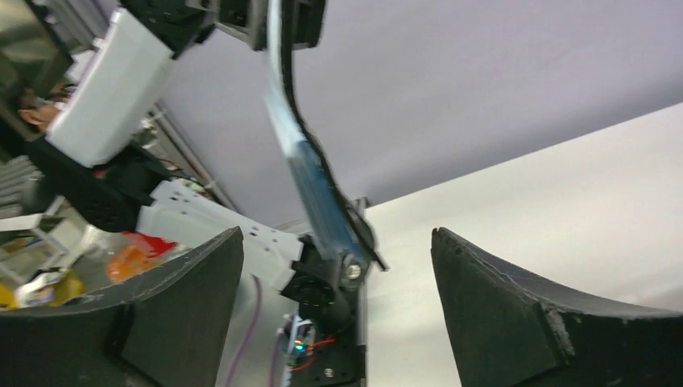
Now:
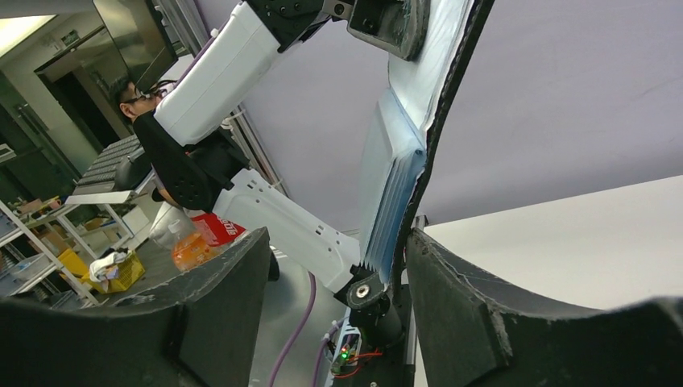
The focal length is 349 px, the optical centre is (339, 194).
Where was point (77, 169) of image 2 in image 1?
out of view
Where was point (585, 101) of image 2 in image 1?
[497, 75]
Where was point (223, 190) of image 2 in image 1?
[144, 207]
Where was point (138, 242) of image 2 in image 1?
[74, 258]
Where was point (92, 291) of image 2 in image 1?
hidden
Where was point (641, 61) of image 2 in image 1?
[540, 35]
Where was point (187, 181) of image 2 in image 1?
[102, 199]
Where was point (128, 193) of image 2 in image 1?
[38, 217]
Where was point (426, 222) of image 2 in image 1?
[367, 204]
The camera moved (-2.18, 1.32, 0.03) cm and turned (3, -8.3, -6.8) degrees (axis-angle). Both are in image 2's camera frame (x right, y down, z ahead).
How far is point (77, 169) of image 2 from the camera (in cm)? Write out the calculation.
Same point in image 1: out of view, so can't triangulate
Depth ≈ 431.6 cm
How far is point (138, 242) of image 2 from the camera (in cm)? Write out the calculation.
Same point in image 1: (74, 258)
Lens distortion: small
Without the rotation = (74, 258) rotated by (-3, 8.3, 6.8) degrees = (138, 244)
Shift in y = 244 - 242 = 2 px, too small to triangulate
Depth ≈ 425.3 cm
